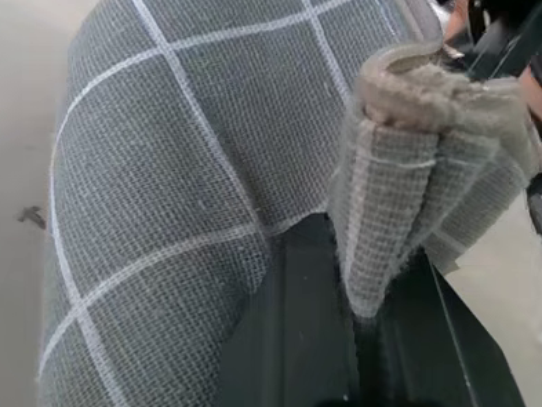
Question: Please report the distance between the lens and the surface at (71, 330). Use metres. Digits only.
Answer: 0.086

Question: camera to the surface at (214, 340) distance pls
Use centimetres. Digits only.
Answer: 8.1

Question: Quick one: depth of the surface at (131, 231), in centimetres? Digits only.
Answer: 9.1

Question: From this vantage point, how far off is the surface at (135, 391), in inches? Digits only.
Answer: 3.0

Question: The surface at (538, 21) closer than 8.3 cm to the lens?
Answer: no

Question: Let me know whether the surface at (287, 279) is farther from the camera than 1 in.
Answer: yes

